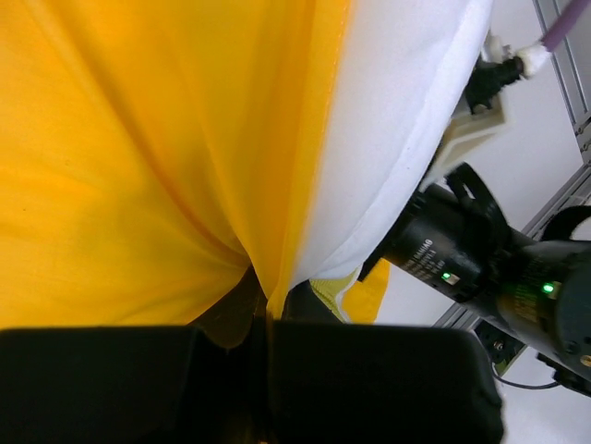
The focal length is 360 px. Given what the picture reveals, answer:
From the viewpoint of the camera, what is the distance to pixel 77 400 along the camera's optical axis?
29mm

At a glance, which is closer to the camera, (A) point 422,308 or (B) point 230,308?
(B) point 230,308

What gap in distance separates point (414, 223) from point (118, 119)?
0.177 meters

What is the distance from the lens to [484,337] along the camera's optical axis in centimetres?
47.6

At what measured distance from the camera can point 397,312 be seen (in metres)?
0.420

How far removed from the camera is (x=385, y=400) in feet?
0.096

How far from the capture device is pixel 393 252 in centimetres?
20.5

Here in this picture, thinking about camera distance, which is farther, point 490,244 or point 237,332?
point 490,244

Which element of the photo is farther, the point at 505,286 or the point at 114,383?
the point at 505,286

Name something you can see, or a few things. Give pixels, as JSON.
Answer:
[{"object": "pillow", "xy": [397, 121]}, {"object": "pillowcase", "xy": [139, 139]}]

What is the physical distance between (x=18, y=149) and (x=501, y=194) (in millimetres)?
497

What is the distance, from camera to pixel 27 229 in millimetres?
196

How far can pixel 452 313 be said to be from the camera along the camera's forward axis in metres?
0.462

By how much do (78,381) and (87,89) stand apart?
216mm

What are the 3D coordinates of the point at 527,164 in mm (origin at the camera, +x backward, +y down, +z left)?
(-475, -81, -308)

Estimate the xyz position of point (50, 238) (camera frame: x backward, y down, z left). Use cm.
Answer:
(-20.0, 0.7, 13.8)

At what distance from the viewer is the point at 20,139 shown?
0.641 ft

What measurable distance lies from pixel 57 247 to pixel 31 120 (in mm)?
71
